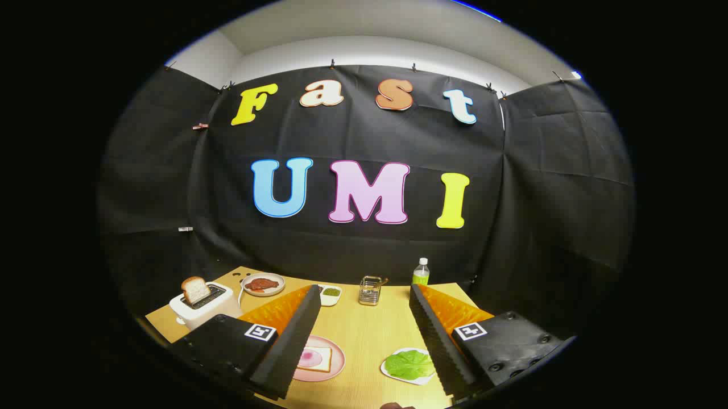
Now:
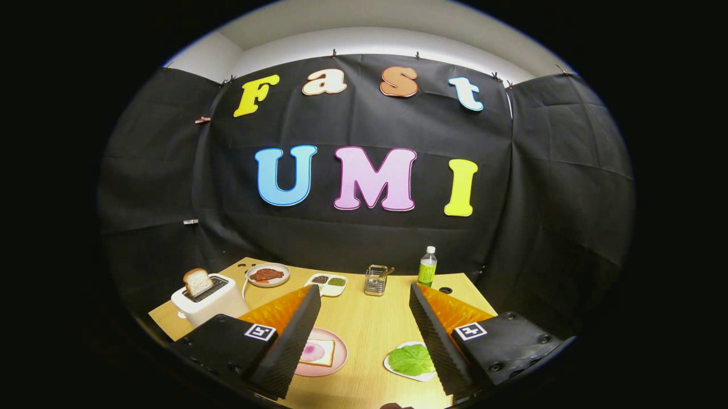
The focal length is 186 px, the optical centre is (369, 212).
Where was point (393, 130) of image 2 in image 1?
[388, 144]
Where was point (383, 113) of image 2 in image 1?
[378, 126]
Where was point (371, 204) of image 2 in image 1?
[365, 217]
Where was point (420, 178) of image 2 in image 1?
[413, 191]
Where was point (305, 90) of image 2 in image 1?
[302, 101]
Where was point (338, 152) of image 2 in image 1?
[333, 166]
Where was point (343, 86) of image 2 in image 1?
[340, 98]
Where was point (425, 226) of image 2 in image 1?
[418, 238]
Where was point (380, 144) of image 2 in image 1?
[374, 158]
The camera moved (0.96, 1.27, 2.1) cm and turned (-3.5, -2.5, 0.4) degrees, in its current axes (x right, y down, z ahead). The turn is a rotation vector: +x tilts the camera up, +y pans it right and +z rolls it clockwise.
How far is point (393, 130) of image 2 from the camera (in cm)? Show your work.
In image 1: (388, 144)
Lens distortion: too large to triangulate
Depth by eye ≈ 76.4 cm
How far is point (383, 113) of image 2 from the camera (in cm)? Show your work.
In image 1: (378, 126)
Lens distortion: too large to triangulate
Depth by eye ≈ 74.7 cm
